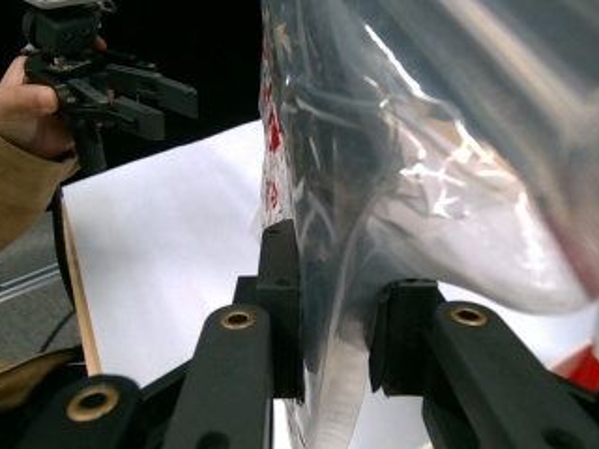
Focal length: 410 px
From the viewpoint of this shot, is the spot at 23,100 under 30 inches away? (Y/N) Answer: Y
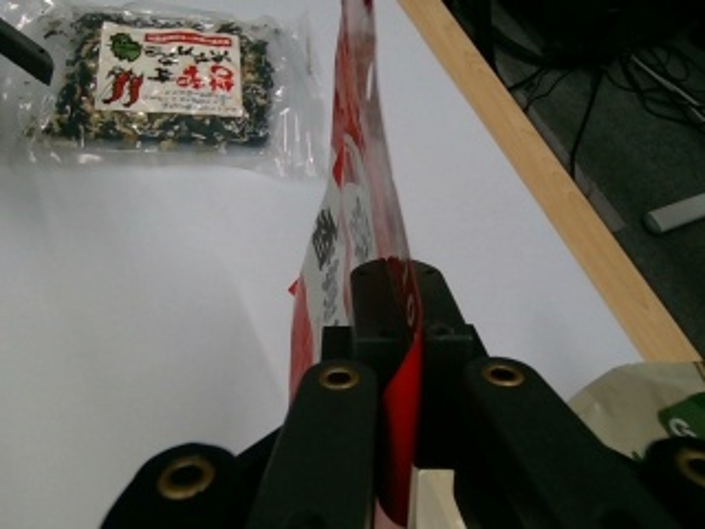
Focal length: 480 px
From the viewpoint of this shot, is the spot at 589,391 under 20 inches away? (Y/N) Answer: Y
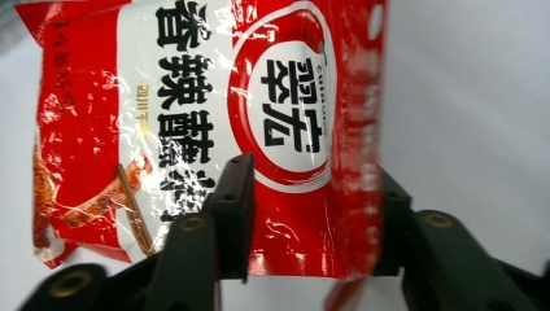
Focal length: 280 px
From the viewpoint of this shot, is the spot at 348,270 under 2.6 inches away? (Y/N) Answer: N
